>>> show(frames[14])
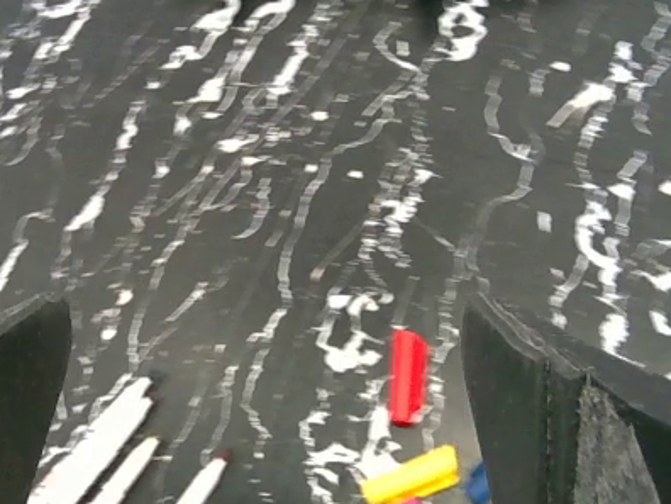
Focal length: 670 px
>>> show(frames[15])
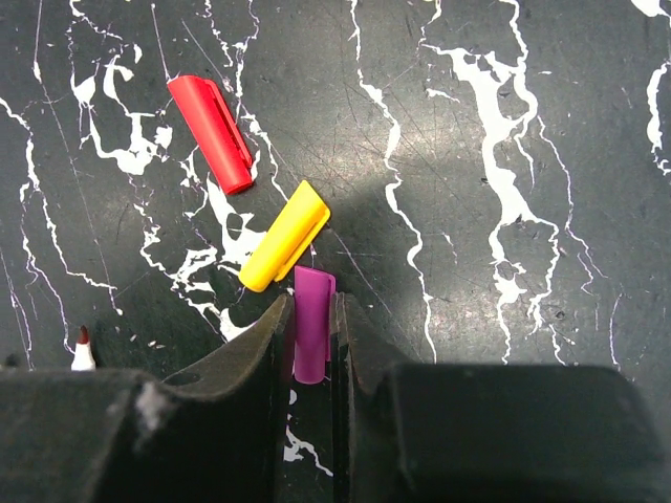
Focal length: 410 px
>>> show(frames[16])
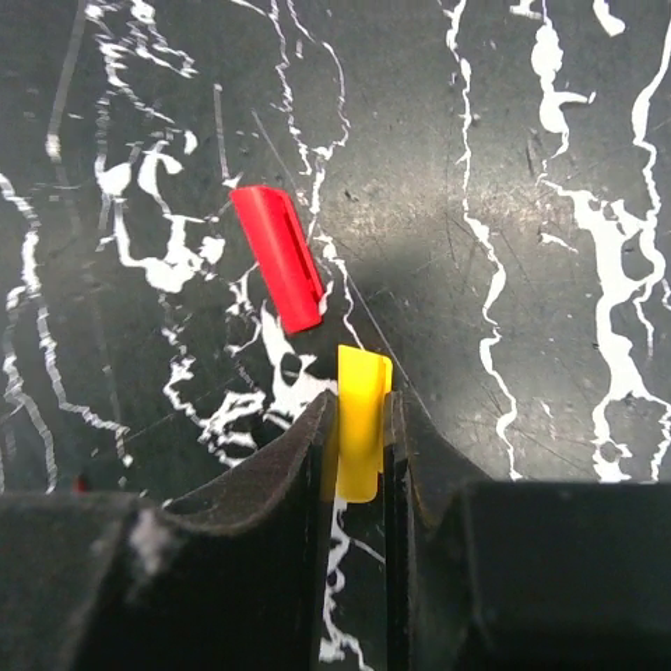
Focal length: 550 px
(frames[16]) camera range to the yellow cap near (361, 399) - 0.146 m
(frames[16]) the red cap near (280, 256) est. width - 0.015 m
